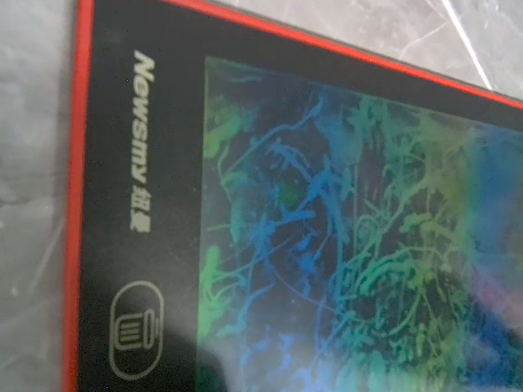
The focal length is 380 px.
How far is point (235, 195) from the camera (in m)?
0.10
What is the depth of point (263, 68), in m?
0.10
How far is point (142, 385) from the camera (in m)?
0.09
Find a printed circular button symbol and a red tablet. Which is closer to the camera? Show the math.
Printed circular button symbol: pixel (137, 324), depth ≈ 8.5 cm
Red tablet: pixel (313, 212), depth ≈ 10.9 cm
Comparison: 8.5 < 10.9
Closer to the camera: printed circular button symbol
